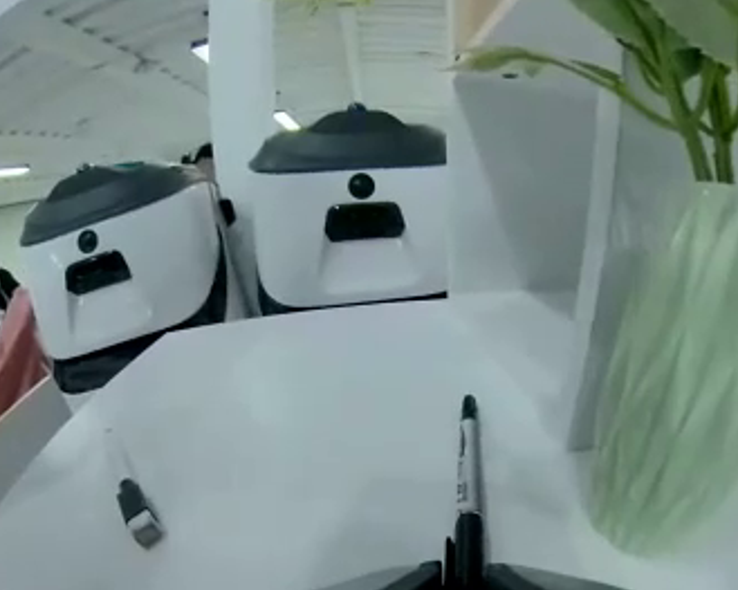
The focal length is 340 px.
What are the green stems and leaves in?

The green stems and leaves are in a pale green vase.

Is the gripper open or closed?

Mostly closed, around a marker

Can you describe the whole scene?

A white tabletop has a black-and-white marker at the gripper, a small black and light-coloured object to the left, and a pale green vase with leafy stems on the right. Behind the table are two white machines with dark grey tops, in a bright room with ceiling lights.

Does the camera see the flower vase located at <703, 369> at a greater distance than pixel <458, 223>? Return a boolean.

false

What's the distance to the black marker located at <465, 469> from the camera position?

5.3 inches

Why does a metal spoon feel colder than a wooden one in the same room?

Metal conducts heat away from your hand faster than wood does.

